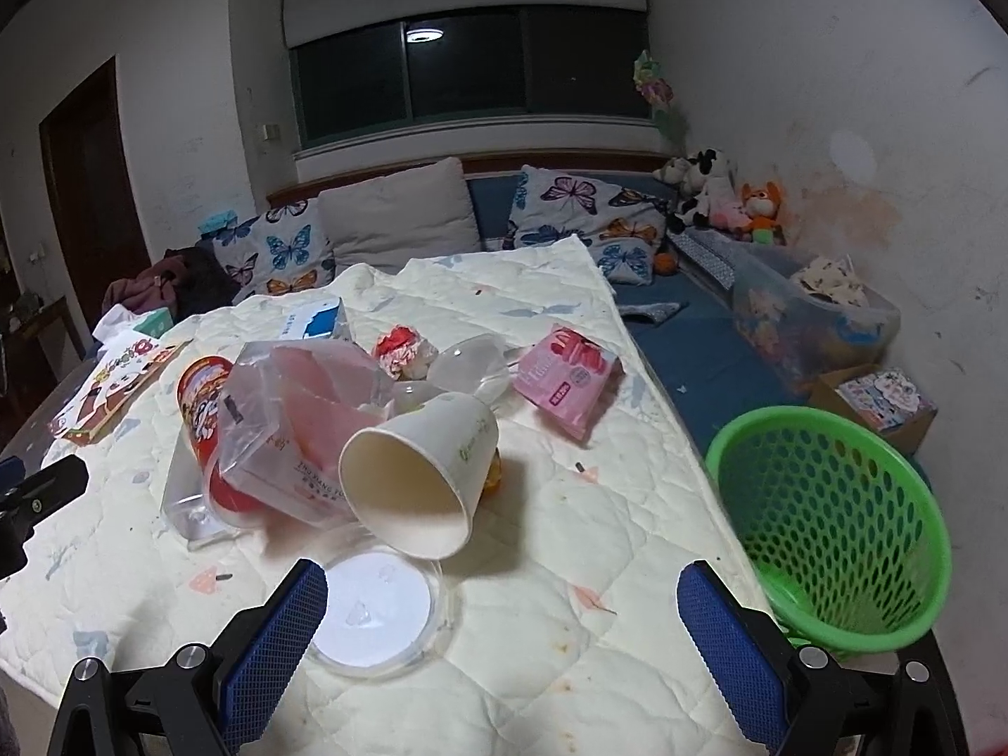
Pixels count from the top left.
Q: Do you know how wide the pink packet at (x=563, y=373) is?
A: It's about 6.4 centimeters across.
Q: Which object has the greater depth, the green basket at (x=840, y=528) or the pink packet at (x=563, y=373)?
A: The green basket, by depth.
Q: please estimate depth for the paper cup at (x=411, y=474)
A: Approximately 22.3 centimeters.
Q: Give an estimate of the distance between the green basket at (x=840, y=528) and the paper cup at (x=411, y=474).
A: I get 48.2 centimeters.
